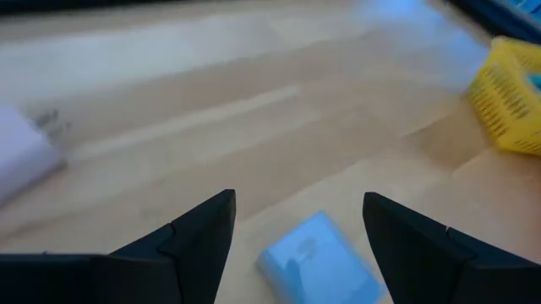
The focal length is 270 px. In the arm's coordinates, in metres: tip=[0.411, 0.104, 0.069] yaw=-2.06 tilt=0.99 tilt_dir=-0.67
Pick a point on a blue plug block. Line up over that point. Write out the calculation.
Blue plug block: pixel (317, 263)
Where the gripper would land: (258, 253)
Error right in the image: about 0.026 m
Error up in the image: about -0.011 m
Image right, in the arm's axes = (cos(yaw), sin(yaw)) = (cos(-2.06), sin(-2.06)) = (-0.470, -0.883)
Image up, in the arm's axes = (-sin(yaw), cos(yaw)) = (0.883, -0.470)
Move = error right * image right + error up * image up = 0.026 * (-0.470, -0.883) + (-0.011) * (0.883, -0.470) = (-0.022, -0.018) m
New position = tip + move = (0.411, 0.104) + (-0.022, -0.018) = (0.389, 0.086) m
Distance to move = sqrt((-0.022)^2 + (-0.018)^2) = 0.028 m
Lined up before moving (within 0.02 m)? 0.028 >= 0.02, so no
